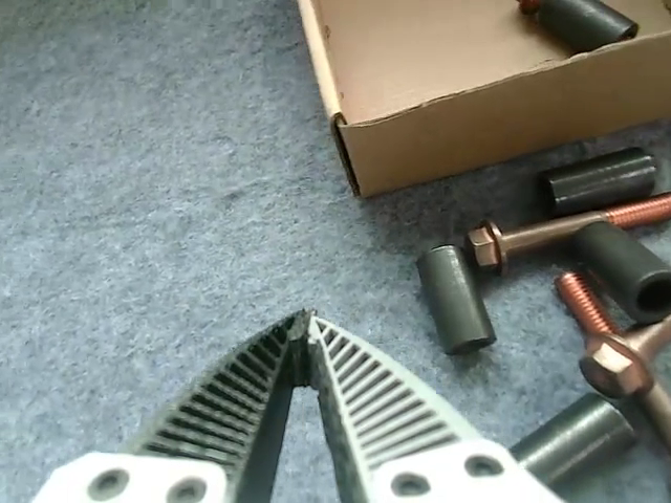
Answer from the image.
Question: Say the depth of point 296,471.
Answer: 161 millimeters

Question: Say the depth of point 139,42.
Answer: 269 millimeters

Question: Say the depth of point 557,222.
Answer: 164 millimeters

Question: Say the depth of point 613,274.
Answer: 144 millimeters

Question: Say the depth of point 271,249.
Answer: 197 millimeters

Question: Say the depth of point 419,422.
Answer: 89 millimeters

